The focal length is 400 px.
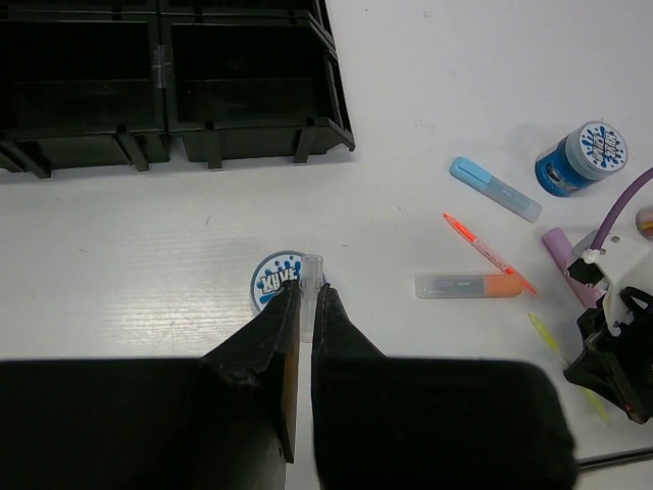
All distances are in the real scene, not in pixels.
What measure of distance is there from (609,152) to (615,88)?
198 millimetres

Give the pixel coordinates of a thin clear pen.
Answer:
[310, 274]

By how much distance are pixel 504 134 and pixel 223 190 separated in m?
0.350

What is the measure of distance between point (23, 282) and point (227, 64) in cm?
28.8

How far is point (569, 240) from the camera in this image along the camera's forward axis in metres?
0.477

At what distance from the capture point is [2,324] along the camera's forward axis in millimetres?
346

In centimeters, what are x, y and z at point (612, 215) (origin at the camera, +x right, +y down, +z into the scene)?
(24.4, -2.8, 33.7)

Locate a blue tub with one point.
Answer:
(271, 286)

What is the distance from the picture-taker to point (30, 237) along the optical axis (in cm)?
36.7

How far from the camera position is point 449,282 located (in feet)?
1.392

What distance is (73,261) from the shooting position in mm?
369

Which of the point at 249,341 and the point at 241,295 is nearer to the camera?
the point at 249,341

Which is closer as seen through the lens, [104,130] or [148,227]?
[104,130]

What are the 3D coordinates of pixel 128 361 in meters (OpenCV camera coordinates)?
(-0.017, 0.010, 0.035)

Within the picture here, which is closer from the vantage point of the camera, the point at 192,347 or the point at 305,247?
the point at 192,347

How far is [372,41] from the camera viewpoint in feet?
1.635

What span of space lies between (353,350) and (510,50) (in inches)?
23.27

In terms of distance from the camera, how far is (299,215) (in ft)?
1.382

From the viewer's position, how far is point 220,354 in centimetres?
8.1
